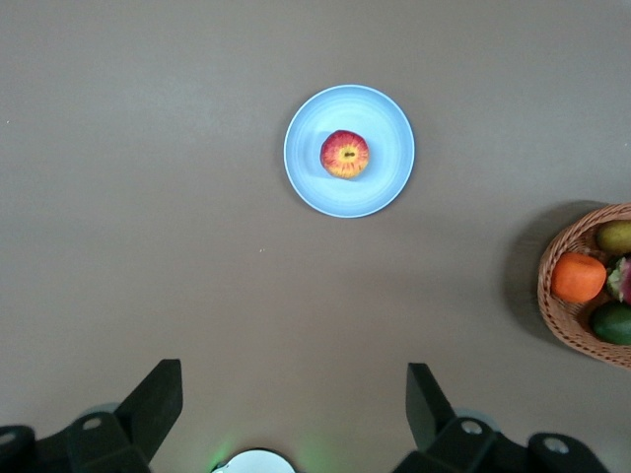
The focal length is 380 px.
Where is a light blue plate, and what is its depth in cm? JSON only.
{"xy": [358, 108], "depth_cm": 58.6}
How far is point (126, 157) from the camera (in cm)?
61.5
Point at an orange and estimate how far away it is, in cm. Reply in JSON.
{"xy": [579, 276], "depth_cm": 55.6}
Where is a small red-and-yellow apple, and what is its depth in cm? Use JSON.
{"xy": [345, 155], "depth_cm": 54.2}
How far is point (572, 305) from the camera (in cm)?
62.8
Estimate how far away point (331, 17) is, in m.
0.57
